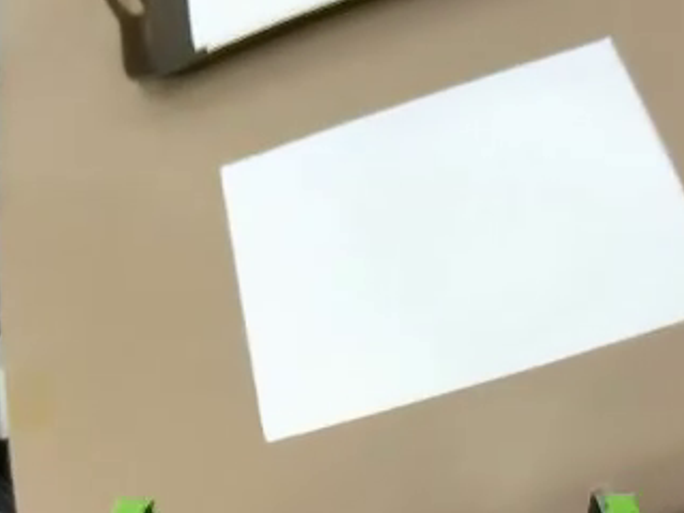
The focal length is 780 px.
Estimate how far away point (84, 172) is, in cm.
54.4
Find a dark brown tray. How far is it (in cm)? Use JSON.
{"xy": [154, 22], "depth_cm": 56.7}
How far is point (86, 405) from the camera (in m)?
0.477
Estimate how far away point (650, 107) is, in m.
0.415
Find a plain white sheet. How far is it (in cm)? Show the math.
Location: (490, 229)
Opposite edges: (242, 306), (674, 170)
Size in pixels = √((674 - 242)² + (306 - 170)²) = 453 px
True size ≈ 26.2 cm
Distance = focal length · true size / size in pixels = 780 · 26.2 / 453 = 45.1 cm
